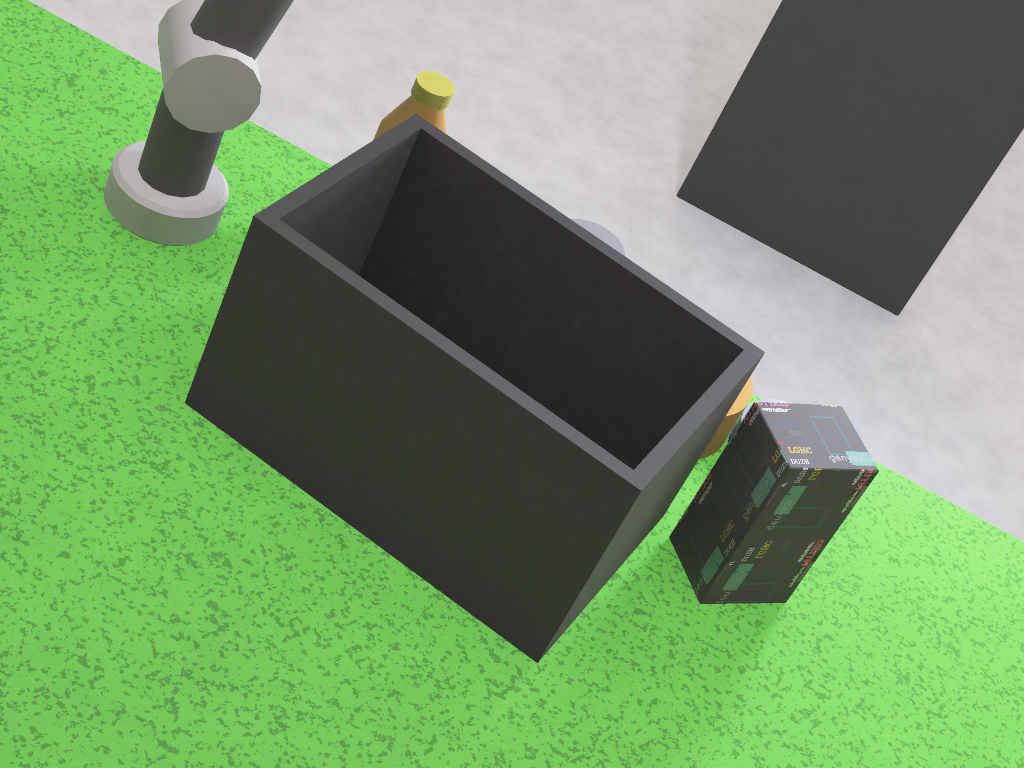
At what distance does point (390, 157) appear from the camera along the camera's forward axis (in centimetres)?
133.6

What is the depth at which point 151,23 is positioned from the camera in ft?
10.896

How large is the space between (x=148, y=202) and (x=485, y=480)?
14.44 inches

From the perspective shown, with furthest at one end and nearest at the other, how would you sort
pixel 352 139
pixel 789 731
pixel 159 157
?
pixel 352 139
pixel 159 157
pixel 789 731

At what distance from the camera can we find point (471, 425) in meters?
1.201

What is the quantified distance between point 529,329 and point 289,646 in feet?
1.037

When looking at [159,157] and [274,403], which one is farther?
[159,157]

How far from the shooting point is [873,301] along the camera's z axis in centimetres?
352.8

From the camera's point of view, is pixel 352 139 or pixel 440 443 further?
pixel 352 139

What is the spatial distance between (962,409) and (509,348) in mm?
2142

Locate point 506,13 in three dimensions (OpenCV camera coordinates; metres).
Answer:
(-0.011, -0.733, 3.805)

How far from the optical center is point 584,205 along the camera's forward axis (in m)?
3.412

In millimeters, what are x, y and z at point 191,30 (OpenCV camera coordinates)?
(-224, -247, 1345)

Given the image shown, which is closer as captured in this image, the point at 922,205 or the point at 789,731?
the point at 789,731

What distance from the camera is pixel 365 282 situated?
3.955 ft

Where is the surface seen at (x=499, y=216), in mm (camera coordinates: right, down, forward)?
(-9, -118, 1355)

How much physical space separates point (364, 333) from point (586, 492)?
173 mm

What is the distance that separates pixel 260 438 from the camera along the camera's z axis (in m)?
1.296

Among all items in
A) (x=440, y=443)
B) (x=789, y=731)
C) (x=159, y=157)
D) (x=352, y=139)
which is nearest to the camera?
(x=440, y=443)

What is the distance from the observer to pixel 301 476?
1.293 m

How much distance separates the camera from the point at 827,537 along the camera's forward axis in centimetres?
135.0

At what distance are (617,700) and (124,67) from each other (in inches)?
26.73

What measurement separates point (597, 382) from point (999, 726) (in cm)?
38.2
